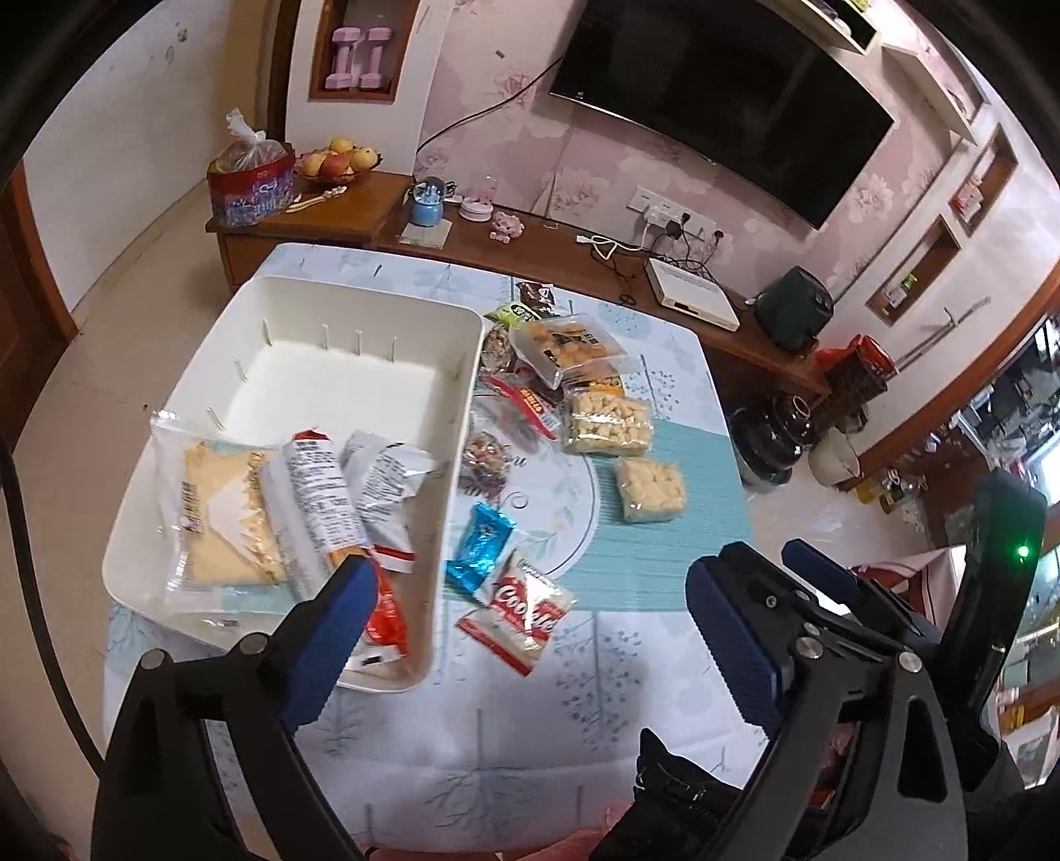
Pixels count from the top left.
direction to move the yellow cake pack @ (x=219, y=516) to reach the silver wrapper @ (x=387, y=483), left or right: right
Sliding the long biscuit pack @ (x=318, y=504) over to the wooden sideboard @ (x=464, y=232) would move it in the image in this vertical direction: up.
Compared with the red-and-white cookie pack @ (x=523, y=612), the long biscuit pack @ (x=318, y=504) sits to the left in the photo.
For the white bin @ (x=344, y=370) to be centred across the width of the image, it must move to the right.
In this photo, the way the blue wrapper @ (x=480, y=552) must go, left or right, to reach the yellow cake pack @ (x=219, y=516) is left.
In this shot, the vertical image direction of the long biscuit pack @ (x=318, y=504) with respect to the white bin @ (x=344, y=370) is down.
the silver wrapper @ (x=387, y=483) is the destination; in depth from the camera, the wooden sideboard @ (x=464, y=232) goes closer
Vertical direction of the white bin @ (x=344, y=370) from the yellow cake pack @ (x=219, y=516) in the frame: up
